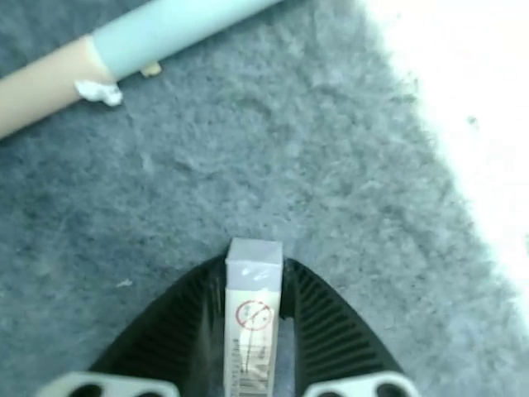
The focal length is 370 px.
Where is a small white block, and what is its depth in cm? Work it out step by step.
Pixel: (252, 330)
Edge pixels: (225, 317), (278, 318)
Apparent span = √((278 − 225)² + (318 − 317)²) = 53 px
Actual span ≈ 1.5 cm
Depth = focal length × actual span ÷ apparent span = 370 × 1.5 ÷ 53 = 10.5 cm
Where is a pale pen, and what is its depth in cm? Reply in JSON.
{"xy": [166, 25], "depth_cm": 9.0}
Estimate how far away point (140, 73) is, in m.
0.102
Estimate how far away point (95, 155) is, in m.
0.108
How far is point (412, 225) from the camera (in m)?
0.116
